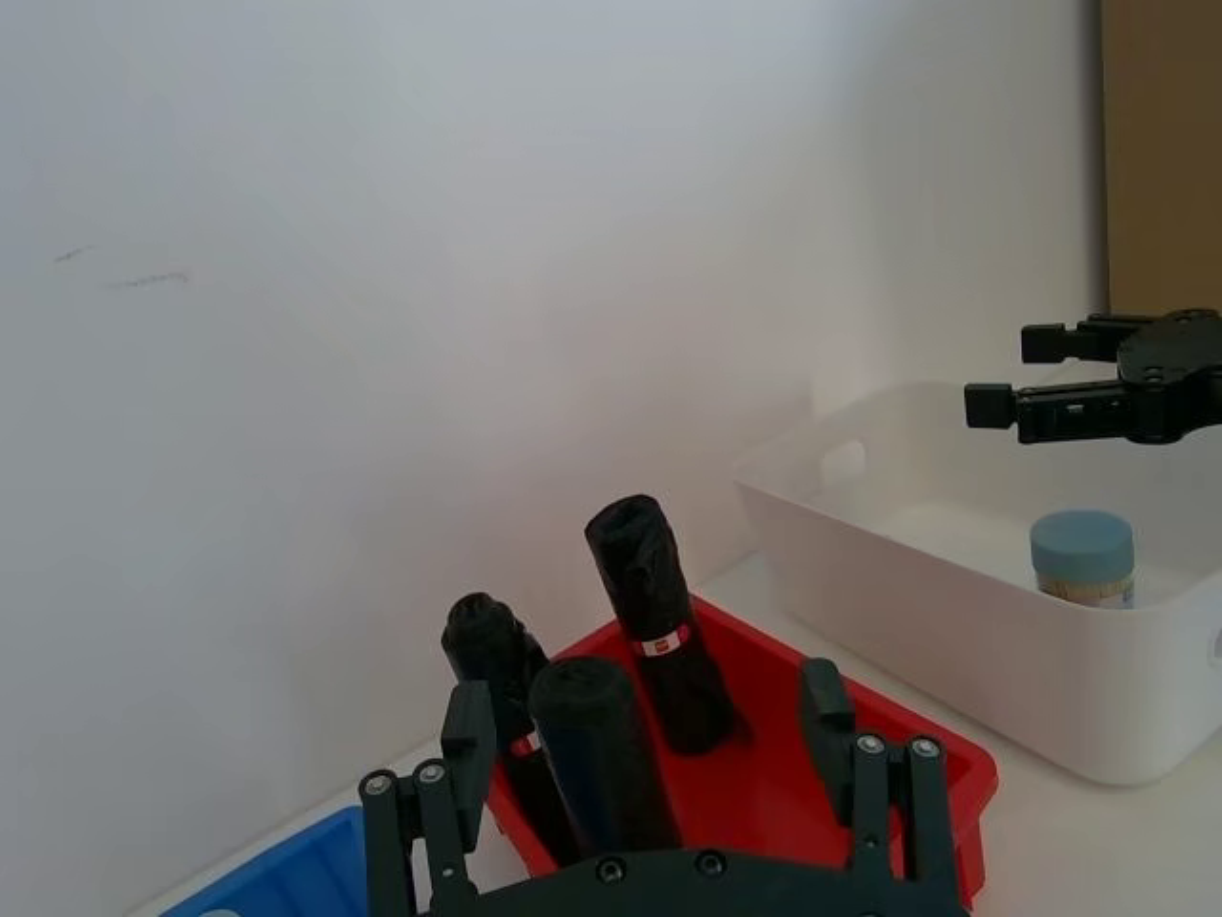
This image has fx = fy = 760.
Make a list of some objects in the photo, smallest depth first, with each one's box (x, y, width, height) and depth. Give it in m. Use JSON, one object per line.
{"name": "black cylindrical roll", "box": [529, 657, 153, 199], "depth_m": 0.274}
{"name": "black cylindrical roll", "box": [441, 592, 139, 273], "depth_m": 0.353}
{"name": "blue plastic tray", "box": [162, 806, 205, 111], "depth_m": 0.381}
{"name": "black cylindrical roll", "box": [584, 495, 151, 260], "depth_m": 0.392}
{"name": "jar with blue lid", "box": [1031, 510, 103, 99], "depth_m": 0.396}
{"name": "red plastic tray", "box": [489, 598, 510, 309], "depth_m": 0.416}
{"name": "white plastic bin", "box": [737, 384, 485, 401], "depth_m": 0.611}
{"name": "brown cardboard box", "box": [1102, 0, 120, 313], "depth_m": 0.704}

